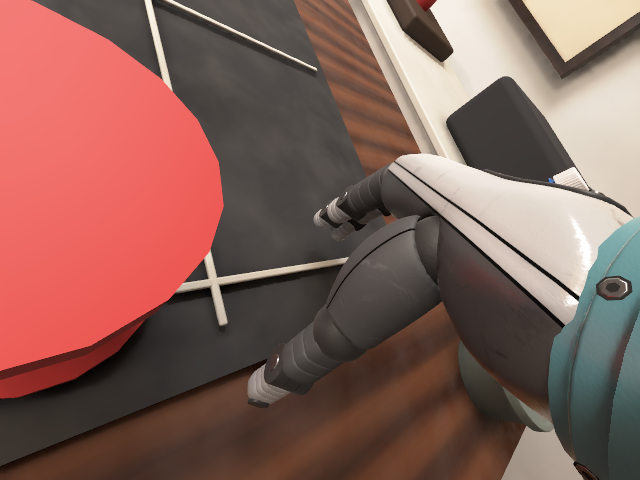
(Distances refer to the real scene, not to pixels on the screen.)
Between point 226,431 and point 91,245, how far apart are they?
0.434ft

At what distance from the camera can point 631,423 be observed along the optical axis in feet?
0.116

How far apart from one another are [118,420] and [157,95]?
0.439 ft

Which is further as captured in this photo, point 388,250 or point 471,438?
point 471,438

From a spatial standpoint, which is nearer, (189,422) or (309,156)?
(189,422)

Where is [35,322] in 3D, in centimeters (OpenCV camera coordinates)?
(-5.0, 1.4, 5.1)

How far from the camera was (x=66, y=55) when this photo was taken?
74 millimetres

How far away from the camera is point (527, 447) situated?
1.042m

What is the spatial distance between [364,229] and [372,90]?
296 mm

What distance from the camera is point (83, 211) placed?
0.062 m

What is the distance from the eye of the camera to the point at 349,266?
0.310 ft

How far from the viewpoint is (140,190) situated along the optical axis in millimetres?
71

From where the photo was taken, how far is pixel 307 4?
44.4 centimetres

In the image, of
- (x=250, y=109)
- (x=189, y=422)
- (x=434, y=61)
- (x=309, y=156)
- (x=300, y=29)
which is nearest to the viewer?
(x=189, y=422)

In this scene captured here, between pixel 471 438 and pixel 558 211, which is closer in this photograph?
pixel 558 211

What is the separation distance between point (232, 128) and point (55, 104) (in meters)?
0.174

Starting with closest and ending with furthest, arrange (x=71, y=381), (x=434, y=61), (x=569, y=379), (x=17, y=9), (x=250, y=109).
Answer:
(x=569, y=379) < (x=17, y=9) < (x=71, y=381) < (x=250, y=109) < (x=434, y=61)

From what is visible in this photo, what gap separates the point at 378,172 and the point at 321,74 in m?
0.284

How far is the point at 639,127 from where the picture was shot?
801mm

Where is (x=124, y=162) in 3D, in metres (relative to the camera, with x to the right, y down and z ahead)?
(-0.049, -0.019, 0.072)

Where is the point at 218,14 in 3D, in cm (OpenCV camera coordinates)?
(-9.9, -21.9, 28.1)

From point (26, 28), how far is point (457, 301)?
123 mm

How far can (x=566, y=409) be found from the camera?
1.90 inches
